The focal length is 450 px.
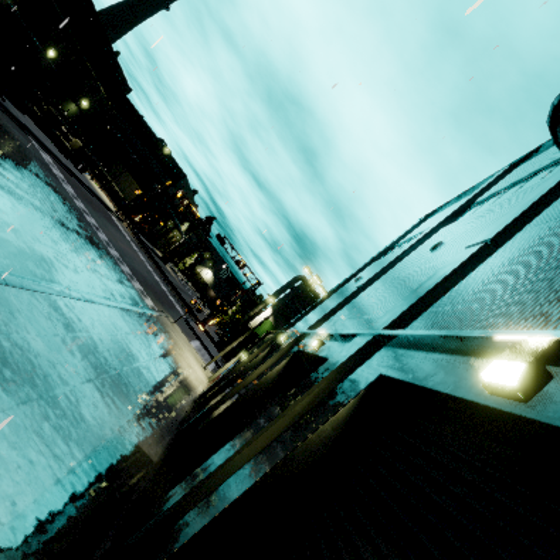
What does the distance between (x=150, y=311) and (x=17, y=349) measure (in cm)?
1838

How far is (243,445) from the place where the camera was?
6.82m

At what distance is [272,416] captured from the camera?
715 centimetres

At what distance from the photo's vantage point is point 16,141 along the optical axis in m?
23.8

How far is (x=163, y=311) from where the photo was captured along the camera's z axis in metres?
35.0

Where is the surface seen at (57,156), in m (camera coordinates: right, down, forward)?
(-17.64, -9.82, 34.63)

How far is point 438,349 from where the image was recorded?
5095 millimetres

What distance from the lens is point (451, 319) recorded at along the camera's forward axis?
5.95 metres

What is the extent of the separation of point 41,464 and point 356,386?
178 inches

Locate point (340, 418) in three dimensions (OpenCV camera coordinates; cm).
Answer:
(75, 169, 590)

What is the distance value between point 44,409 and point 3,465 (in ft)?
6.27

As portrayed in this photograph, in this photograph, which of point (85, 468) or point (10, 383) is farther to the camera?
point (85, 468)

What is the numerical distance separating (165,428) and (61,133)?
36.4 metres

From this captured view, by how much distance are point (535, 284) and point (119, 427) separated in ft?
28.9

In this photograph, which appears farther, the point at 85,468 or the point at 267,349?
the point at 267,349

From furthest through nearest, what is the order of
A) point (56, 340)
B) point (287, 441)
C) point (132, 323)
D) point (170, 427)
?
point (132, 323)
point (170, 427)
point (56, 340)
point (287, 441)

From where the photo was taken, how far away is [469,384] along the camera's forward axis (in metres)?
4.01

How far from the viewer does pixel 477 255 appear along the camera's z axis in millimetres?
7415

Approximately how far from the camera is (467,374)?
421 cm

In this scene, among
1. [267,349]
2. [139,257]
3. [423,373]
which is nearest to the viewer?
[423,373]

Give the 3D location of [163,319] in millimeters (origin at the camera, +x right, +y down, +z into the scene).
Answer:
(-7440, 2394, 29245)

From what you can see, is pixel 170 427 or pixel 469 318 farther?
pixel 170 427

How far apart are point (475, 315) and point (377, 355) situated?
73.1 inches
